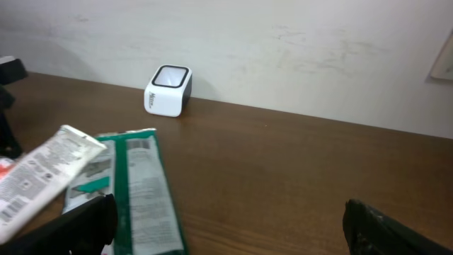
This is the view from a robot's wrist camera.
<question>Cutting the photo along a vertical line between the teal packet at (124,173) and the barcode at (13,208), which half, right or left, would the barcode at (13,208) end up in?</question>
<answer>left</answer>
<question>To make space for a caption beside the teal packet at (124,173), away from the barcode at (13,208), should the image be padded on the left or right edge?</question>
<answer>right</answer>
